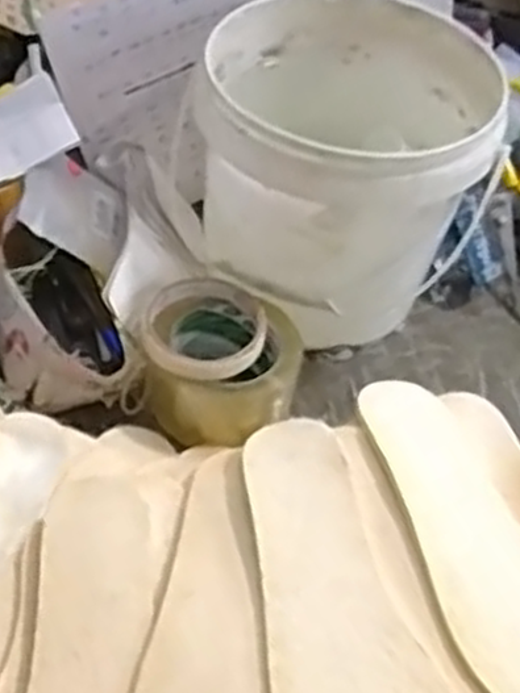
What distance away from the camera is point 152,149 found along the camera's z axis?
800 mm

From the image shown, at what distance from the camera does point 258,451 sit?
2.035 ft

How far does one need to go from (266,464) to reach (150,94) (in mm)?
334

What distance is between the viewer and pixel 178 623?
54.3 centimetres

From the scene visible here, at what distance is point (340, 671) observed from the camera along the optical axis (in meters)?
0.523

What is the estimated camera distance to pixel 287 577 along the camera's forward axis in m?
0.563

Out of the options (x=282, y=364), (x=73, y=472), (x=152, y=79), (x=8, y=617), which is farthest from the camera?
(x=152, y=79)

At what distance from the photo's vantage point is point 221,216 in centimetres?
72.1

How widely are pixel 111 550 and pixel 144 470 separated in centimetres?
7.1

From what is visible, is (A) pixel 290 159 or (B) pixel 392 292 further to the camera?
(B) pixel 392 292

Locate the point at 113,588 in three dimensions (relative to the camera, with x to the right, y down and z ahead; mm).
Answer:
(-85, 142, 558)

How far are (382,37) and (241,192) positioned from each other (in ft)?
0.648

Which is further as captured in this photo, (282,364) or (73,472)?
(282,364)

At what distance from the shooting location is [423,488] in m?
0.618

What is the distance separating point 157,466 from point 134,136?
0.294 m

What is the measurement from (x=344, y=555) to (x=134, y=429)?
202 millimetres

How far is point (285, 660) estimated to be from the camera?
528 mm

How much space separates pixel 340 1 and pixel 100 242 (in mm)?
258

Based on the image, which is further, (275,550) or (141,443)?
(141,443)

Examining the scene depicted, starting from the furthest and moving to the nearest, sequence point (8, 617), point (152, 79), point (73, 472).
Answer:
point (152, 79), point (73, 472), point (8, 617)

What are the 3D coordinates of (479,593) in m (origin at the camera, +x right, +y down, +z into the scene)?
(0.128, 0.146, 0.578)

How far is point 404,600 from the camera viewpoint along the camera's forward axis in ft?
1.835

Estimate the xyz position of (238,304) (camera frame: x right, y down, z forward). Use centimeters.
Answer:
(-1.6, -3.0, 70.9)
